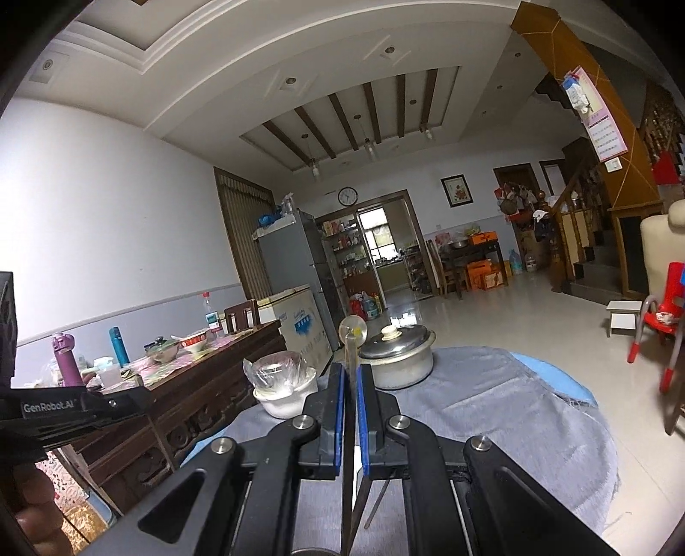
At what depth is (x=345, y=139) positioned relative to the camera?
11.143 feet

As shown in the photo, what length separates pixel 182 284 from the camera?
185.1 cm

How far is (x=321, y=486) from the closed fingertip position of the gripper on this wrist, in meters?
0.357

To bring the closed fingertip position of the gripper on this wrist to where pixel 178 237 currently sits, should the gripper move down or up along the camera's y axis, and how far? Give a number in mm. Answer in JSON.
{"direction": "up", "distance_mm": 599}

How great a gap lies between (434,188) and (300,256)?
2.968 metres

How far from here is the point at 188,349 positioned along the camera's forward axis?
0.867m

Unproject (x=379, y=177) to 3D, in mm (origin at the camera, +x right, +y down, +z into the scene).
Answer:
(615, -2341, 4533)

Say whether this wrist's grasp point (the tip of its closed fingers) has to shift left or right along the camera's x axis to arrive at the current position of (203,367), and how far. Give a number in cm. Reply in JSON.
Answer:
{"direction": "left", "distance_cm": 42.1}

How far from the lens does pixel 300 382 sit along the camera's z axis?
2.068 ft

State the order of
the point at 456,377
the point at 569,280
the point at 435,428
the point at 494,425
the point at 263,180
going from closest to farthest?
1. the point at 494,425
2. the point at 435,428
3. the point at 456,377
4. the point at 569,280
5. the point at 263,180

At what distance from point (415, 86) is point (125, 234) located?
3352mm

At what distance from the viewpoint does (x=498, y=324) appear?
2.304 m

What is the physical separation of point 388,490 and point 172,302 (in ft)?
6.547

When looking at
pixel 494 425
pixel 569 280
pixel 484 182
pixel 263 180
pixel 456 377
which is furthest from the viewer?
pixel 484 182

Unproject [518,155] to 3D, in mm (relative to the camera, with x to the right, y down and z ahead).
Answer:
(3456, -2962, 3872)

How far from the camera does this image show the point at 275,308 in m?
1.969

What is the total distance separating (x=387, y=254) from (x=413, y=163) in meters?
1.889

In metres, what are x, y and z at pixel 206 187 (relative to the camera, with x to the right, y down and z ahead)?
(-1.546, -1.253, 2.401)

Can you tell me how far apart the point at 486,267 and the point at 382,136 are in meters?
2.705

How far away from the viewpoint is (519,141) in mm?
3769

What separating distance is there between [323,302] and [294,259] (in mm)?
638

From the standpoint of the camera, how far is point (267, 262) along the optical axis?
325.6 centimetres

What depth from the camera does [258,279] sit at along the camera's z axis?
3098mm

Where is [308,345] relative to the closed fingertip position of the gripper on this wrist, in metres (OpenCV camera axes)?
(-0.360, 0.376, 2.301)

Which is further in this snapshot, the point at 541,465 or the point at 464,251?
the point at 464,251

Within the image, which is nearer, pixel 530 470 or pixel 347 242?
pixel 530 470
